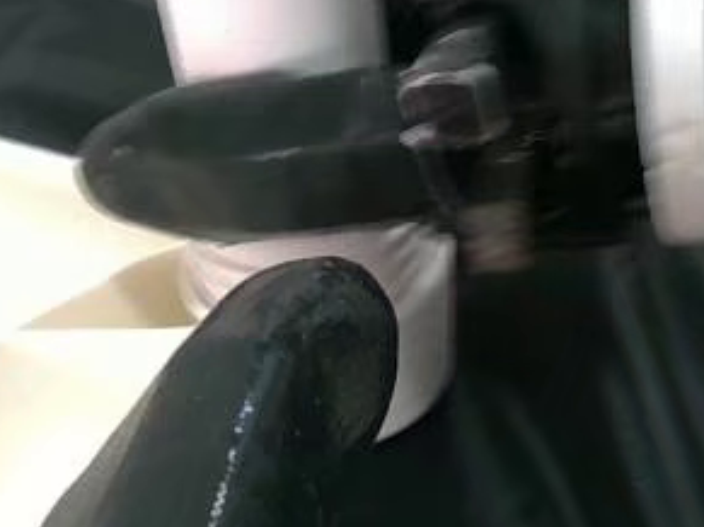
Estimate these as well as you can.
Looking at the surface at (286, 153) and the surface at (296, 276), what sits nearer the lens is the surface at (296, 276).
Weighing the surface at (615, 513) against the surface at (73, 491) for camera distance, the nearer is the surface at (73, 491).
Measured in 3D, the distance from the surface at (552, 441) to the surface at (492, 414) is 14 millimetres.
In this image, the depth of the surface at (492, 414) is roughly 208 millimetres.
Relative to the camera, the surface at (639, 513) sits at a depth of 183 millimetres.
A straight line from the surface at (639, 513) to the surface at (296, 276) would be 117 millimetres long.
